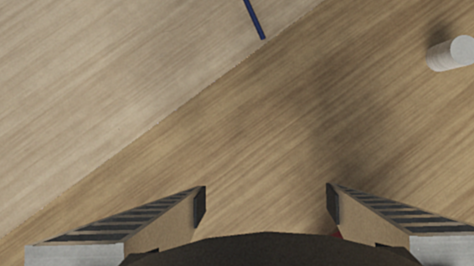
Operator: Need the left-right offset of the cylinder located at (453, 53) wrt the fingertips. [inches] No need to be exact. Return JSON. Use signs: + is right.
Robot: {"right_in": 5}
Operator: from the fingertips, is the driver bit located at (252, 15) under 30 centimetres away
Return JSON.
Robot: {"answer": true}
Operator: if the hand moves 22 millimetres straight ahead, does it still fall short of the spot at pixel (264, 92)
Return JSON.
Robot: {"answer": true}
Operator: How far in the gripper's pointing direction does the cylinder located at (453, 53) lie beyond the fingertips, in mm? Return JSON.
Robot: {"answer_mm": 24}
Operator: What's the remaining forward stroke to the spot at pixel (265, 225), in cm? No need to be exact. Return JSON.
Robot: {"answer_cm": 4}
